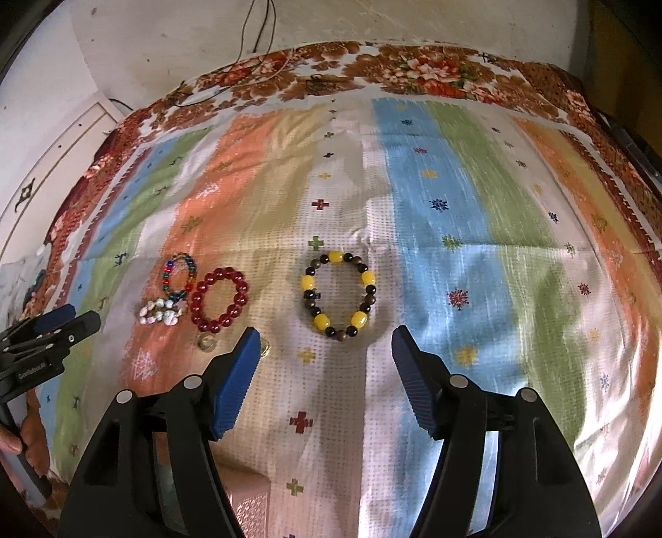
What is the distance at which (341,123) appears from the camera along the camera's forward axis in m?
0.403

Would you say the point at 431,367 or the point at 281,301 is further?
the point at 281,301

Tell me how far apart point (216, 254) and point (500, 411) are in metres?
0.302

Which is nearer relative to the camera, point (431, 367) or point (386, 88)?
point (431, 367)

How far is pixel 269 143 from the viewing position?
1.332ft

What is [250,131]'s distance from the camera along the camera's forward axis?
1.434ft

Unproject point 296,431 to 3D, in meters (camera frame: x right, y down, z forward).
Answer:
(-0.027, 0.129, 0.176)

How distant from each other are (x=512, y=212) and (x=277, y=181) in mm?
323

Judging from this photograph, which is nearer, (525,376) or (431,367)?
(431,367)

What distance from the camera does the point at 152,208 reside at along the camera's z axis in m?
0.371

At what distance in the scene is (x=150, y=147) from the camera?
1.779 ft

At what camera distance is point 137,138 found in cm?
61.0

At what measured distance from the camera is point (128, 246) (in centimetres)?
32.5

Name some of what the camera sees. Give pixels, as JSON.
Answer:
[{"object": "stained wall", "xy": [372, 20]}]

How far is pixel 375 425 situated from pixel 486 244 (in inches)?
8.42

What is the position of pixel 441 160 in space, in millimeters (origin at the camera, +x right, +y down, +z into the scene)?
(163, -162, 321)

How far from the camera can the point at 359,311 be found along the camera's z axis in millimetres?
219

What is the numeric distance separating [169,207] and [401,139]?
0.397m
